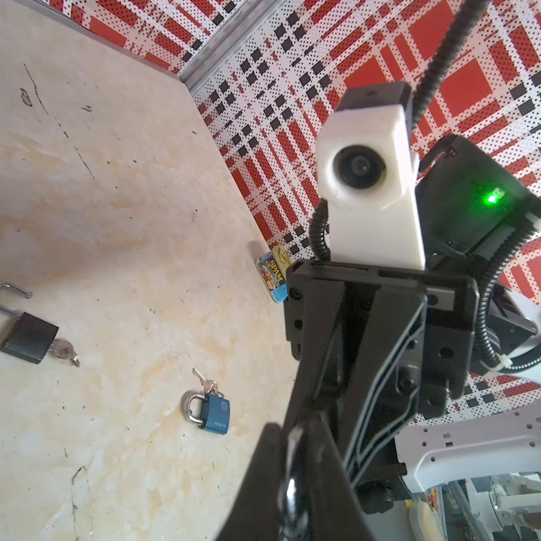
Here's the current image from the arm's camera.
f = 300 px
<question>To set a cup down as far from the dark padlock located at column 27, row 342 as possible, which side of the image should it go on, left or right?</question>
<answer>right</answer>
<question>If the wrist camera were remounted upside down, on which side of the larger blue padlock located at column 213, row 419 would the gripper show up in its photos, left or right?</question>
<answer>left</answer>
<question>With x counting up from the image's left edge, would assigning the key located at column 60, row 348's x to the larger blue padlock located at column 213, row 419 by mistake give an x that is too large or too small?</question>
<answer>too small</answer>
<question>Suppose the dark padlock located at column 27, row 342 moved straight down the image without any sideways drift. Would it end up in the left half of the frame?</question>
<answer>yes</answer>
